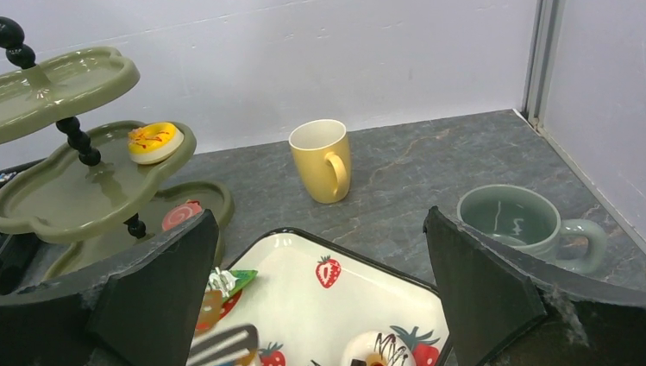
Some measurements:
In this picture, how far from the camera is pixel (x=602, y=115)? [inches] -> around 19.8 inches
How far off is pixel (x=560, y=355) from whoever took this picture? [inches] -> around 2.6 inches
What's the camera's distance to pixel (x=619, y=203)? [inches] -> around 19.3 inches
